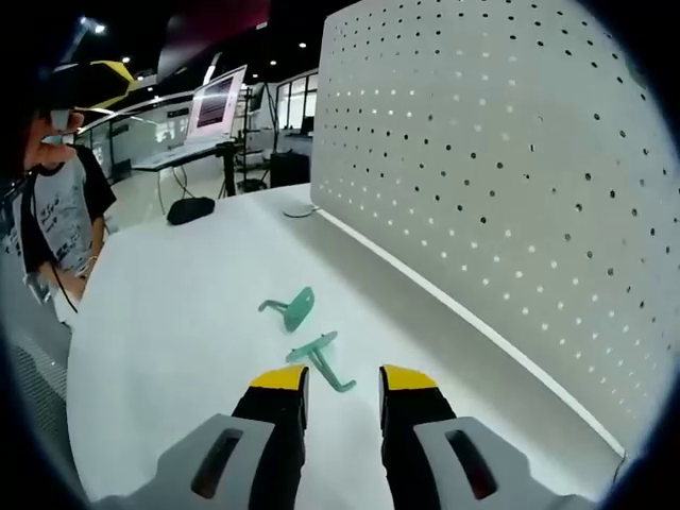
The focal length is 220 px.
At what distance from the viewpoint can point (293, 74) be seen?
424.7cm

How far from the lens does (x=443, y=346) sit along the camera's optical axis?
17.7 cm

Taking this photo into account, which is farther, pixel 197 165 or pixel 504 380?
pixel 197 165

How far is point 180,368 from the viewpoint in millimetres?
129

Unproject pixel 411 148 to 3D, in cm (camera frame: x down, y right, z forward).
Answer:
(-11.8, 7.0, 20.2)

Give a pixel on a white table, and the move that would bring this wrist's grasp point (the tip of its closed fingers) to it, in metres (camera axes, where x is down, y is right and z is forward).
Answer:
(170,308), offset (-0.009, -0.187, 0.047)

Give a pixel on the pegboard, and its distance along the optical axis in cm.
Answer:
(510,181), 13.5 cm

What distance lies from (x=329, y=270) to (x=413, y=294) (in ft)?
0.32

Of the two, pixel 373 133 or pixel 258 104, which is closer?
pixel 373 133

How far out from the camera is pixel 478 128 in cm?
13.9

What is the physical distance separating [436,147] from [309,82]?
5.86 metres

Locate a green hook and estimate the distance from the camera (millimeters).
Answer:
(319, 359), 155 millimeters

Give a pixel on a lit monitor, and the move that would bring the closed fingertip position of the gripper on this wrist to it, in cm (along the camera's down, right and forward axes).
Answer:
(213, 106), offset (-55.6, -42.9, 36.8)

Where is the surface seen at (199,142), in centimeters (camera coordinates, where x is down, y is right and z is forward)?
(-37.8, -45.3, 52.2)

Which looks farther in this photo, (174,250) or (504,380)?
(174,250)

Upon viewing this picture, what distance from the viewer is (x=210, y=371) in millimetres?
135

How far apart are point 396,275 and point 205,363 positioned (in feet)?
0.71

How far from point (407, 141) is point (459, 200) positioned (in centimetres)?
8.3

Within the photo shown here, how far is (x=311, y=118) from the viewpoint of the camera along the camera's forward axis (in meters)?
2.32

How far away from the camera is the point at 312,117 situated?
231.3cm

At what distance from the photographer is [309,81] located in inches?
160.13
